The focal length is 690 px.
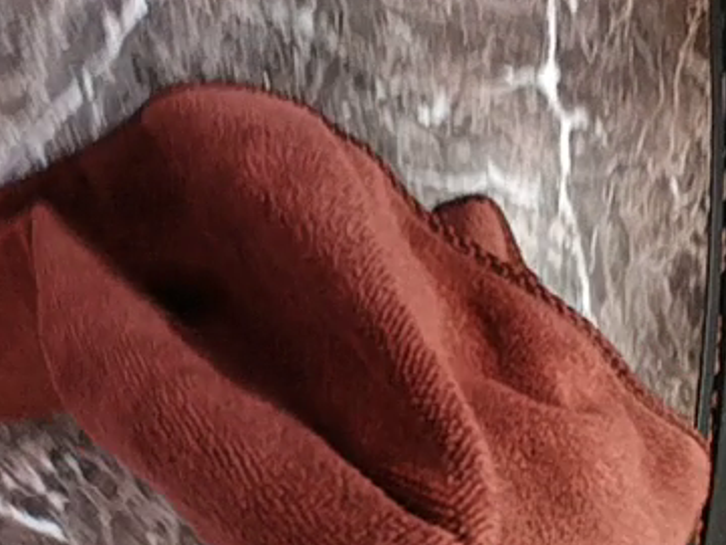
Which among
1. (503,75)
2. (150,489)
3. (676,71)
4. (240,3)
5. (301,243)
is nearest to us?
(301,243)

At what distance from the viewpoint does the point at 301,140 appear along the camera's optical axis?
166 millimetres

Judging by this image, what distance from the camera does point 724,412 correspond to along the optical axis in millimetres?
340

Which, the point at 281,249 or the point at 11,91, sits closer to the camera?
the point at 281,249

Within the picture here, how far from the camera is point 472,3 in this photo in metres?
0.349

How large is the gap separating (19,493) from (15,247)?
0.104m

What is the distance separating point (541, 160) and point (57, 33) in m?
0.251

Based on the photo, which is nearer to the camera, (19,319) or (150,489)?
(19,319)

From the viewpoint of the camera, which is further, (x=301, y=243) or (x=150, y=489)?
(x=150, y=489)

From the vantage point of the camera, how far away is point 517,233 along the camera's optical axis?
0.332 meters

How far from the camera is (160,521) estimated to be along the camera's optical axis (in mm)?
275

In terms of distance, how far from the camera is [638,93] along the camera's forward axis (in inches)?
14.30

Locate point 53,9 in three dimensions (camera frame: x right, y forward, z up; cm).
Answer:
(-15.5, 30.1, 12.4)

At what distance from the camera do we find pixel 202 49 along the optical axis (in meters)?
0.314

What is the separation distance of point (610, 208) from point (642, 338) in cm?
7.0

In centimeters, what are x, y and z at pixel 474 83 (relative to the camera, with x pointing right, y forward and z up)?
(5.6, 34.1, 9.6)

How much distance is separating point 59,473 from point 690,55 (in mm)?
411

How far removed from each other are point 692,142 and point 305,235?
303 mm

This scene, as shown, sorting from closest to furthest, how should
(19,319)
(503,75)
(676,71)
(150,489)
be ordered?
(19,319)
(150,489)
(503,75)
(676,71)

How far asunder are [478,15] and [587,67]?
68mm

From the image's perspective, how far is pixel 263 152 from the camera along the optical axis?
16.5 centimetres

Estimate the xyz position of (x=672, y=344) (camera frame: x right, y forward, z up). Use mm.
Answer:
(163, 340, -40)

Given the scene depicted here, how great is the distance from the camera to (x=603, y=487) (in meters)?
0.142
